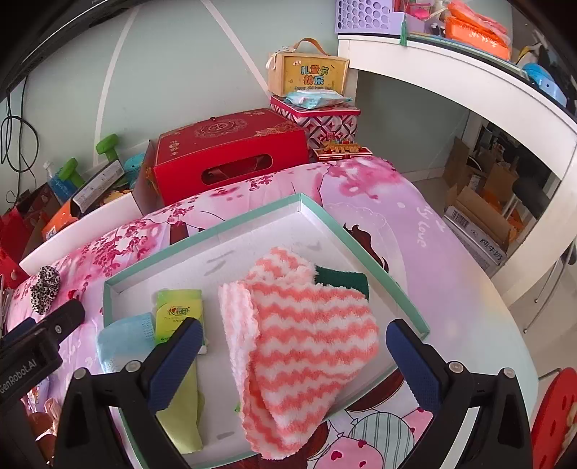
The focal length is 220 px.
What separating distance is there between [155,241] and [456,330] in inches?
16.49

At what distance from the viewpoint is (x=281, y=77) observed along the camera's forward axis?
1.446 ft

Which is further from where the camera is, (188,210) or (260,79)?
(260,79)

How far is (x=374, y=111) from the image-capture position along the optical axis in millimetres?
749

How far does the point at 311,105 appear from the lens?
45.1cm

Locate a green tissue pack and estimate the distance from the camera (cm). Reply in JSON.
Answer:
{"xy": [179, 310], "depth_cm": 18.7}

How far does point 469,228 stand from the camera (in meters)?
0.399

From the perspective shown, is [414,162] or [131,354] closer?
[131,354]

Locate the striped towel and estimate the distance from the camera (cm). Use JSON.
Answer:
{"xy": [303, 332], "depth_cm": 15.8}

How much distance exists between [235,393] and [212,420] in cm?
3.7

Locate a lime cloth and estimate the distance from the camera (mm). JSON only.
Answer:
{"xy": [180, 422], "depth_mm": 127}

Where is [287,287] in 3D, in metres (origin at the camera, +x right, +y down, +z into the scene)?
(-0.004, 0.026, 0.177)

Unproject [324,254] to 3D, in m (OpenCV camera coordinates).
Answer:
(0.039, 0.000, 0.264)

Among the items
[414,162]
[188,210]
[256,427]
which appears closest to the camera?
[256,427]

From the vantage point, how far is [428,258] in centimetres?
25.9

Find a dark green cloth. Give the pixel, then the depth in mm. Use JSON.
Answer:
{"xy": [344, 283], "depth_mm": 205}

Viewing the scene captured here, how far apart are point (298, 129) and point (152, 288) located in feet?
1.409

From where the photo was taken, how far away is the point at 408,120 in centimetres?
84.2

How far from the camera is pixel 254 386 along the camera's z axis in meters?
0.127

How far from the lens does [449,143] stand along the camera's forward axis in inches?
42.43

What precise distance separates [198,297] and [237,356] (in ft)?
0.284
